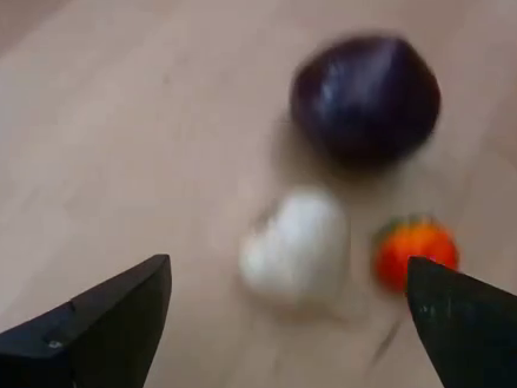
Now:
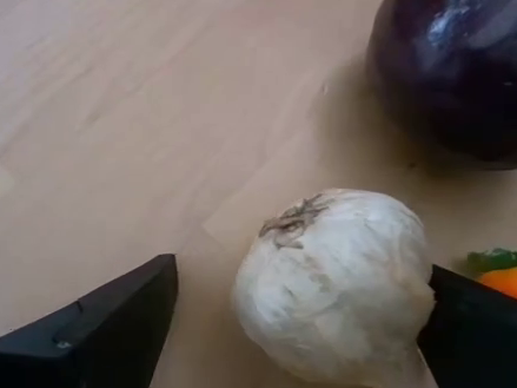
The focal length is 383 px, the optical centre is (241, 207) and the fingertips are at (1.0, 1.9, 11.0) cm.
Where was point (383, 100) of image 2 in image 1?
[303, 139]
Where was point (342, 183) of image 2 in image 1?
[288, 192]
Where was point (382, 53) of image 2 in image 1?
[295, 112]
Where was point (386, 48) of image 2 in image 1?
[297, 109]
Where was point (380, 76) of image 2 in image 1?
[298, 125]
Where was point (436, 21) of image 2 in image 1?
[323, 92]
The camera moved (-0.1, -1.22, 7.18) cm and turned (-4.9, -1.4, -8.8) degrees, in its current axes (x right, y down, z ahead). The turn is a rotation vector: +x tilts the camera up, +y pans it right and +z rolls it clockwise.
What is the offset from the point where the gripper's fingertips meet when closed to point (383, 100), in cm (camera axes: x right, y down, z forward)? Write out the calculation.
Match in image 1: (303, 139)
Lens distortion: small
With the camera's turn undone = (303, 139) rotated by (4.9, 1.4, 8.8) degrees = (326, 116)
Parallax in x = 326 - 383 = -57 px
Pixels from centre = 326 - 241 = 85 px
Depth = (focal length × move right - pixels from centre × move ahead) / parallax = (383 × (-0.1) - 85 × 7.18) / (-57) = (-38.3 - 610.3) / (-57) = -648.6 / (-57) = 11.4 cm
Right of the camera = (x - centre x) × depth / focal length = (383 - 241) × 11.4 / 383 = 4.2 cm
Down from the camera = (y - centre y) × depth / focal length = (100 - 207) × 11.4 / 383 = -3.2 cm
From the fingertips = (right, down, depth) - fingertips = (4.2, -3.2, 11.4) - (1.0, 1.9, 11.0) = (3.2, -5.1, 0.4) cm
Is that point where the fingertips would close? no
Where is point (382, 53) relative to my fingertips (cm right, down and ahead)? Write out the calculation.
Match in image 1: (295, 112)
Lens distortion: small
With the camera's turn undone = (295, 112) rotated by (4.9, 1.4, 8.8) degrees = (323, 87)
Parallax in x = 323 - 382 = -59 px
Pixels from centre = 323 - 241 = 82 px
Depth = (focal length × move right - pixels from centre × move ahead) / parallax = (383 × (-0.1) - 82 × 7.18) / (-59) = (-38.3 - 588.76) / (-59) = -627.06 / (-59) = 10.6 cm
Right of the camera = (x - centre x) × depth / focal length = (382 - 241) × 10.6 / 383 = 3.9 cm
Down from the camera = (y - centre y) × depth / focal length = (53 - 207) × 10.6 / 383 = -4.3 cm
From the fingertips = (right, down, depth) - fingertips = (3.9, -4.3, 10.6) - (1.0, 1.9, 11.0) = (2.9, -6.2, -0.4) cm
Is that point where the fingertips would close? no
